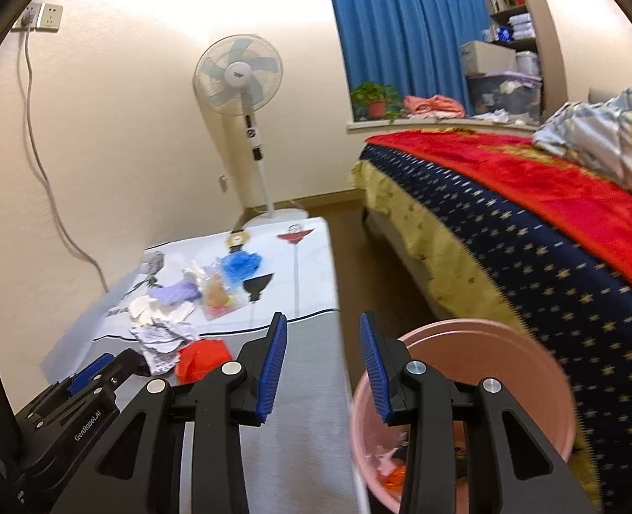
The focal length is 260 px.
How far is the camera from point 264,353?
9.0 centimetres

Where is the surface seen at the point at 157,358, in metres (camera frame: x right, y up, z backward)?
(-0.211, -0.134, -0.277)

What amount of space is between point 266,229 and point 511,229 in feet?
1.575

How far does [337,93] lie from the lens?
1.327 m

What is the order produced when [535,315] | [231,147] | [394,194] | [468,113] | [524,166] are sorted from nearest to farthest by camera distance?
[535,315] → [524,166] → [394,194] → [231,147] → [468,113]

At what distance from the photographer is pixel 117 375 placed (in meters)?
0.132

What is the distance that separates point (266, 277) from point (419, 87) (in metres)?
2.254

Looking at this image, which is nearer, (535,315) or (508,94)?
(535,315)

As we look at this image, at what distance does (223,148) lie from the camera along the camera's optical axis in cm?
134.7

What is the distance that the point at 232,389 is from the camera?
0.231ft

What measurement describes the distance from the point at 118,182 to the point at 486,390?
2.436 ft

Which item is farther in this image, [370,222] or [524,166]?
[370,222]

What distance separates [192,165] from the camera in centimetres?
95.3

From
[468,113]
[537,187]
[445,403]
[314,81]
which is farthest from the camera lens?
[468,113]

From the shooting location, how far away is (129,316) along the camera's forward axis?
0.388 metres

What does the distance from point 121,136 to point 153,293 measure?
1.544ft

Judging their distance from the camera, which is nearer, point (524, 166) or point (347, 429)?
point (347, 429)

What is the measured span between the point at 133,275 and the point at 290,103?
128.2 centimetres

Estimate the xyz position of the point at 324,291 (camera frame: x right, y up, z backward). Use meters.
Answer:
(0.012, -0.049, -0.367)

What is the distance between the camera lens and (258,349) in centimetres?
9.2

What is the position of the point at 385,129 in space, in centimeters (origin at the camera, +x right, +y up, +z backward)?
(43.4, 80.6, -144.7)

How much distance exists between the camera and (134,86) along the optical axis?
512 mm

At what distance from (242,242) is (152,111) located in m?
0.598
